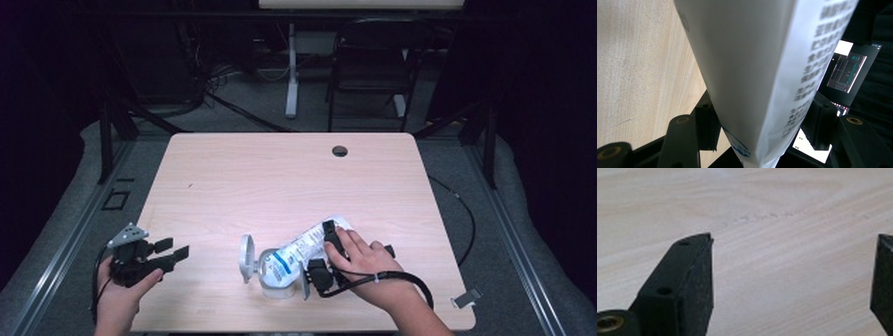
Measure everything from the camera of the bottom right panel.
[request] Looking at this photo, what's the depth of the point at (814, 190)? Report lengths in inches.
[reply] 10.3 inches.
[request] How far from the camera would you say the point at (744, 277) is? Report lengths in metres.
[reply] 0.214 metres.
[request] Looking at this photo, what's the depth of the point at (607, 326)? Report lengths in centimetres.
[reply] 7.5 centimetres.
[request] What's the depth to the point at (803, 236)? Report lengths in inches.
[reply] 9.3 inches.
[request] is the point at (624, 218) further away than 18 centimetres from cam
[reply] Yes.
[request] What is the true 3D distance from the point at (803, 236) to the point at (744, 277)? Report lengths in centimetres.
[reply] 5.2 centimetres.
